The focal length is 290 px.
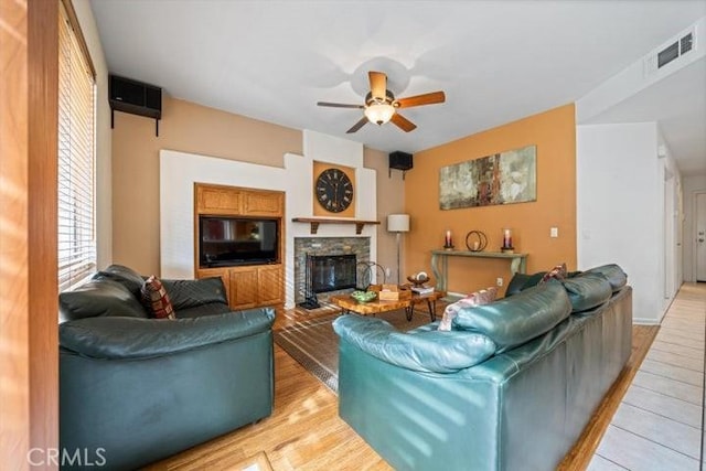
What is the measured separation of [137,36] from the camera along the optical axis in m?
2.46

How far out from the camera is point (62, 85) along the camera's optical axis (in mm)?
1600

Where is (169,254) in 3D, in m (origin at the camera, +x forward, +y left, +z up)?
(3.48, 2.20, -0.22)

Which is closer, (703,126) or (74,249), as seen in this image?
(74,249)

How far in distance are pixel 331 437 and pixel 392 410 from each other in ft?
1.61

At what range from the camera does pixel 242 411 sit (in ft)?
4.99

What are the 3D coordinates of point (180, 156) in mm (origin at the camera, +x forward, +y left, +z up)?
(3555, 2115, 973)

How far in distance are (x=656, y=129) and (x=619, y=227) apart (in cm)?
116

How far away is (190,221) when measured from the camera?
3613 millimetres

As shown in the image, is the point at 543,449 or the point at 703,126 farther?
the point at 703,126

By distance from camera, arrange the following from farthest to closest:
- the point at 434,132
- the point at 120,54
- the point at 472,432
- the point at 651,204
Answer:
the point at 434,132 → the point at 651,204 → the point at 120,54 → the point at 472,432

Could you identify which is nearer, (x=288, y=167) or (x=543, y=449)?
(x=543, y=449)

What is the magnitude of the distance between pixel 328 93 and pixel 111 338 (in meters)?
3.03

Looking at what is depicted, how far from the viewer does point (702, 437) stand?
1551mm

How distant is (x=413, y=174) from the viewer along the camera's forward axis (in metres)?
5.72

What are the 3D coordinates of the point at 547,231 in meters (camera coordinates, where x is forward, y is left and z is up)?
(3.84, -2.58, 0.06)

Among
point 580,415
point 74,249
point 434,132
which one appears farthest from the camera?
point 434,132

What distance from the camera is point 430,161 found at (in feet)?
17.6

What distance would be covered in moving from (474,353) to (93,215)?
2.96m

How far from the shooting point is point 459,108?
12.2 feet

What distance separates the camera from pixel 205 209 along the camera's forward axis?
3.77 meters

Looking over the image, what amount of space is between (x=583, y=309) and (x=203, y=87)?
3994mm

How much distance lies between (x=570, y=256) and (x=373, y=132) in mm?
3215
